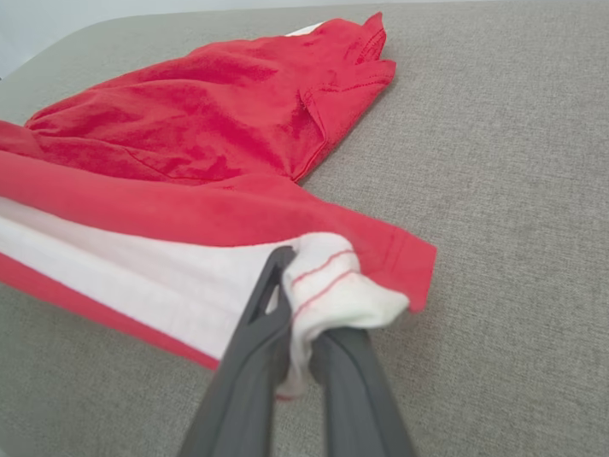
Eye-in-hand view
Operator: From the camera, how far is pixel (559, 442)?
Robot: Along the camera's viewing axis, pixel (559, 442) is 16.4 cm out.
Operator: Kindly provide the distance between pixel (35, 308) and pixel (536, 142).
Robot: The Euclidean distance from pixel (35, 308) to pixel (536, 142) measures 31.9 cm.
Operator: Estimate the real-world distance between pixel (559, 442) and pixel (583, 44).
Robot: The distance from pixel (559, 442) to pixel (583, 44) is 26.1 cm.
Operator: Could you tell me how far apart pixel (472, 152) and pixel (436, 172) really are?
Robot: As the crow flies, pixel (472, 152) to pixel (436, 172) is 2.5 cm.
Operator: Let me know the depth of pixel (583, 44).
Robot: Pixel (583, 44) appears at a camera distance of 28.3 cm.
